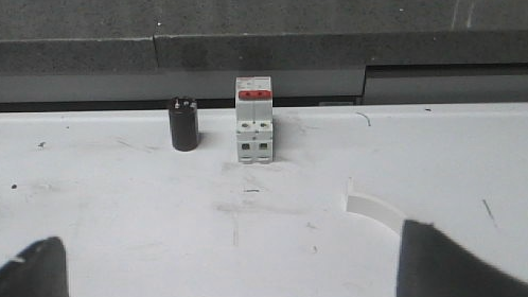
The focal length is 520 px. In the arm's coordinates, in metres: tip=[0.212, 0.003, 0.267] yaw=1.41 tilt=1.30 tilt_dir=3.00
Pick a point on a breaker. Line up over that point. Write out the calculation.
Breaker: at (252, 92)
Spot straight below the gripper: below the image
Error right in the image ≈ 0.009 m
Error up in the image ≈ 0.348 m
Image right, in the arm's axes = (cos(yaw), sin(yaw)) = (cos(1.41), sin(1.41)) = (0.160, 0.987)
Image up, in the arm's axes = (-sin(yaw), cos(yaw)) = (-0.987, 0.160)
Move = error right × image right + error up × image up = 0.009 × (0.160, 0.987) + 0.348 × (-0.987, 0.160) = (-0.342, 0.065) m
New position = tip + move = (0.212, 0.003) + (-0.342, 0.065) = (-0.130, 0.068) m
Distance to move = √((-0.342)² + 0.065²) = 0.348 m
Lined up before the move (within 0.02 m)? 0.348 ≥ 0.02, so no
